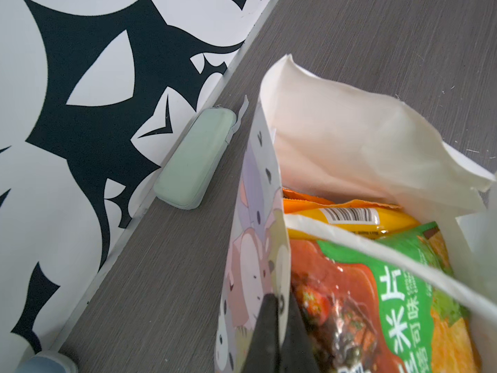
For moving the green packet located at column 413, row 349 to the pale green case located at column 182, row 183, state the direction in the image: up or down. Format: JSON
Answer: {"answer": "up"}
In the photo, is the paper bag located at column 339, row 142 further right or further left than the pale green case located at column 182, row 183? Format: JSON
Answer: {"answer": "right"}
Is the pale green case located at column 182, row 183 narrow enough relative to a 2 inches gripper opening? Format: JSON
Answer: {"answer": false}
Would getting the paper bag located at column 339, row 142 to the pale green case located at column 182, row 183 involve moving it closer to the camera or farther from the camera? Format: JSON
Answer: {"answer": "farther"}
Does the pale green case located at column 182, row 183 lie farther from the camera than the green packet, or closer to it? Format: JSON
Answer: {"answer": "farther"}
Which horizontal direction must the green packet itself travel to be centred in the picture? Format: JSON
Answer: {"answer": "left"}
